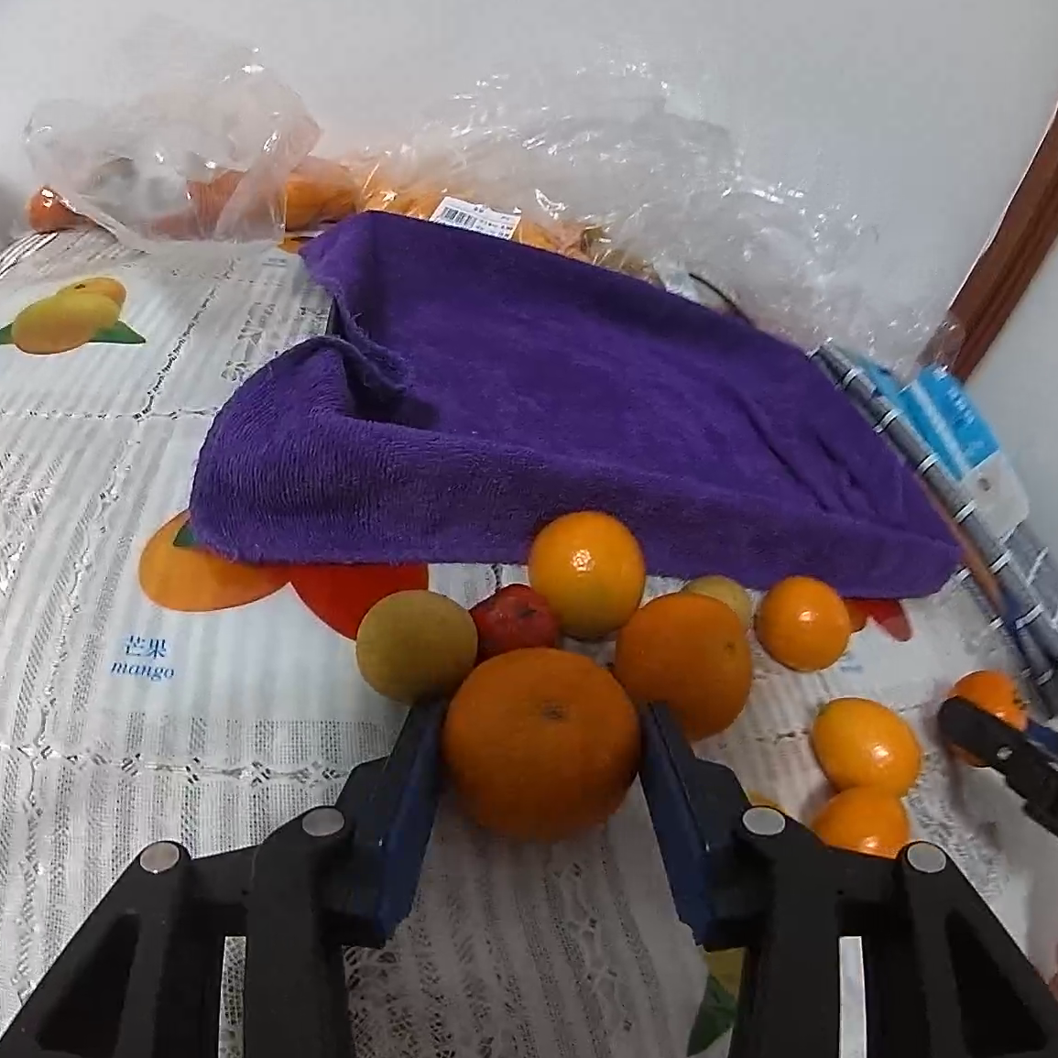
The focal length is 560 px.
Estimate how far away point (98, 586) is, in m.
0.112
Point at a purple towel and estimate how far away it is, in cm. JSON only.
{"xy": [492, 388], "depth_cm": 22.5}
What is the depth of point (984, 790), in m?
0.185
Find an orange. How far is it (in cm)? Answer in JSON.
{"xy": [542, 739], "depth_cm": 10.2}
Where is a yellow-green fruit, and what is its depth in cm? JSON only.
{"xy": [415, 640], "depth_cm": 11.9}
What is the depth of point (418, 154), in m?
0.314
